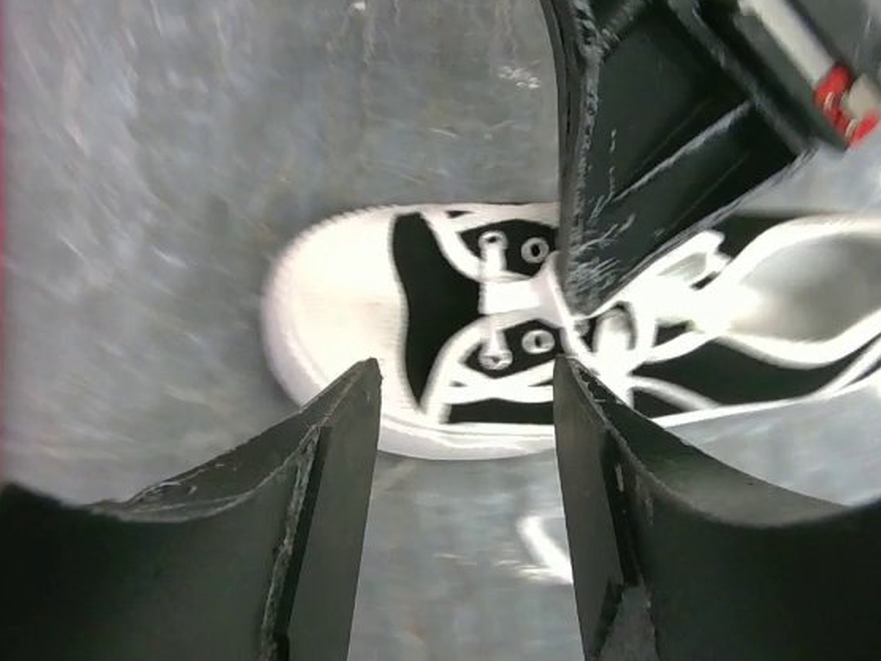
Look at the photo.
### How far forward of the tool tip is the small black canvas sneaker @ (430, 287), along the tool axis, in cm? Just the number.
6.2

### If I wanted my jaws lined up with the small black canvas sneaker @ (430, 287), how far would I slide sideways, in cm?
1.3 to the left

